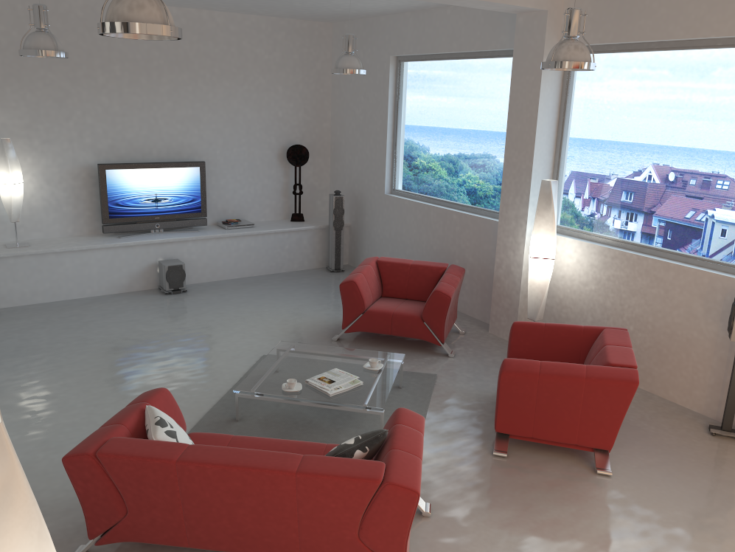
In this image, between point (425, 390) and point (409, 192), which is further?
point (409, 192)

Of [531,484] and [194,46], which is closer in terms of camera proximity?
[531,484]

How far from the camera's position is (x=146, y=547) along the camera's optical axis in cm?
365

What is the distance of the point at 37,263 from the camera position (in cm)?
759

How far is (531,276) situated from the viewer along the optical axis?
20.6ft

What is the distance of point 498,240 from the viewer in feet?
22.8

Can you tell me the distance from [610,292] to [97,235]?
622 cm

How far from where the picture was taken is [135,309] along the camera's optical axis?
7610mm

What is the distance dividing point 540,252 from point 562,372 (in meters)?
1.90

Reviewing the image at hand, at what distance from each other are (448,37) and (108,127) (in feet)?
14.3

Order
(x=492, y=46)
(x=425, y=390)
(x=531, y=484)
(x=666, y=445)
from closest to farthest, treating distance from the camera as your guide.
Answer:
(x=531, y=484)
(x=666, y=445)
(x=425, y=390)
(x=492, y=46)

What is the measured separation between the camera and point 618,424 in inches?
178

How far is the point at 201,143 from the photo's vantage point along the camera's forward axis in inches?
352

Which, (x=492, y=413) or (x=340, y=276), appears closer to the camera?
(x=492, y=413)

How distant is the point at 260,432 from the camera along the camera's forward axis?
4927 millimetres

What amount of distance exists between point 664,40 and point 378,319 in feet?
11.6

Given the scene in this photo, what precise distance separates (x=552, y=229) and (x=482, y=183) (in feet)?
5.27

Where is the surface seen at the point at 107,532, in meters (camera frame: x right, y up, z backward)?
(-1.38, -1.36, -3.46)

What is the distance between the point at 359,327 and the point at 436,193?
7.89 feet

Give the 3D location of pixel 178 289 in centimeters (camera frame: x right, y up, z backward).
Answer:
(-240, -17, -830)

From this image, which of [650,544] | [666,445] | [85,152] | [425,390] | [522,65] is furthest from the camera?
[85,152]

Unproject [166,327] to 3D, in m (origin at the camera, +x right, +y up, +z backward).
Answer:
(-2.17, -0.55, -7.08)

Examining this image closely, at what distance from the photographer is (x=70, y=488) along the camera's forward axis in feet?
13.7
